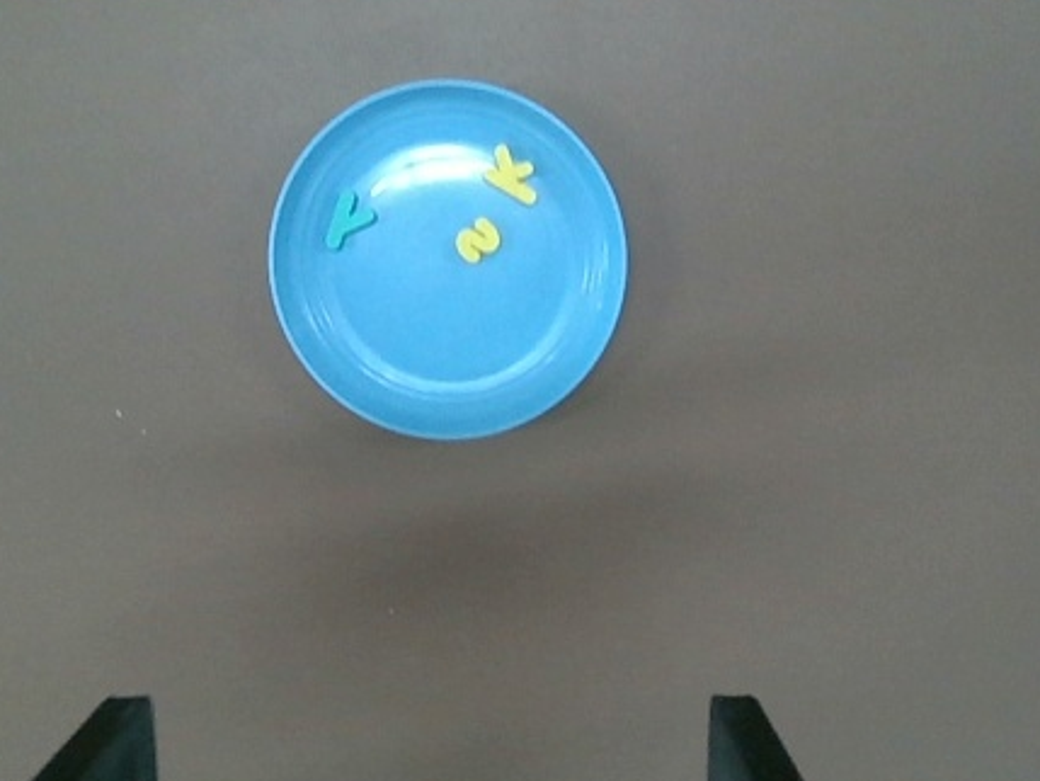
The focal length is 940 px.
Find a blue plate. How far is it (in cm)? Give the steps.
Location: (440, 374)
Edge pixels: (270, 260), (629, 260)
Apparent size = 629 - 270 = 359 px
Real size ≈ 19.9 cm
Depth = focal length · real size / apparent size = 940 · 19.9 / 359 = 52.1 cm
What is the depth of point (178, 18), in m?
0.519
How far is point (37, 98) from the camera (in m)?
0.525
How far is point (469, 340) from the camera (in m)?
0.545
